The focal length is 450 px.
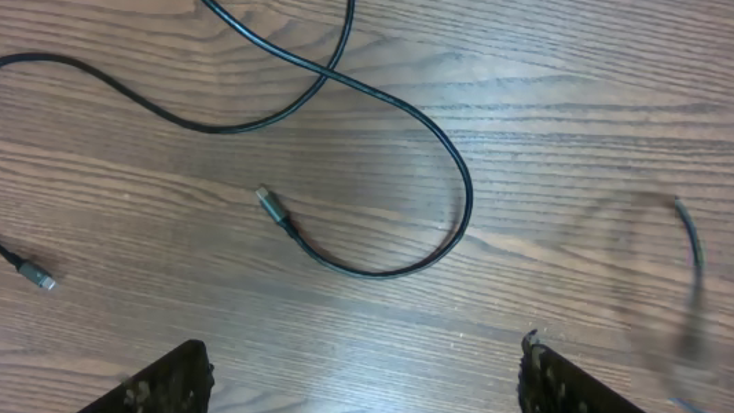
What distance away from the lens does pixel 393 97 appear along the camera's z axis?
0.31 meters

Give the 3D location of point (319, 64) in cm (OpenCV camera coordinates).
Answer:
(-3.3, -9.9, 31.0)

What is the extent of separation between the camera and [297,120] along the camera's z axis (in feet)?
1.04

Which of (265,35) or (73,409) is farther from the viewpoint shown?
(73,409)

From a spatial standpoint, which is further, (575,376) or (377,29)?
(377,29)

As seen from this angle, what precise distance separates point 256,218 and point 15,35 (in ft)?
0.69

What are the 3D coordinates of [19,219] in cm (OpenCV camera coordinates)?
(-26.3, 1.0, 33.5)

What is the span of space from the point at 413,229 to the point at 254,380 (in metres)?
0.18

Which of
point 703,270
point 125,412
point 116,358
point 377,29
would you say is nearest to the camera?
point 125,412

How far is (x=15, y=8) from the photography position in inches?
12.09

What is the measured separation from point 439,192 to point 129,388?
275mm

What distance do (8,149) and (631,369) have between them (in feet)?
1.65

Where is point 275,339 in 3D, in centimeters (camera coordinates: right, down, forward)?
(-7.2, 10.4, 35.0)

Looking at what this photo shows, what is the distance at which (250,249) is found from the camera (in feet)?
1.10

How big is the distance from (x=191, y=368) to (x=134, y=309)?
0.30 m

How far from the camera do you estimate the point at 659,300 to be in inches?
13.31

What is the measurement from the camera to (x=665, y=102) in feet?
1.02

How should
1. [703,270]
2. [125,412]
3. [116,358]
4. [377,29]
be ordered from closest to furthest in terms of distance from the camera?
[125,412] < [377,29] < [703,270] < [116,358]

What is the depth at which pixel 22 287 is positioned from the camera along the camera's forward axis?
34.5cm

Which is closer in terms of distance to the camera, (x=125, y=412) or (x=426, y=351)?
(x=125, y=412)

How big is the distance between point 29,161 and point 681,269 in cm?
49.2

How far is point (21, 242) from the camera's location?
0.34m

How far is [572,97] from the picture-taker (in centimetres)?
31.1
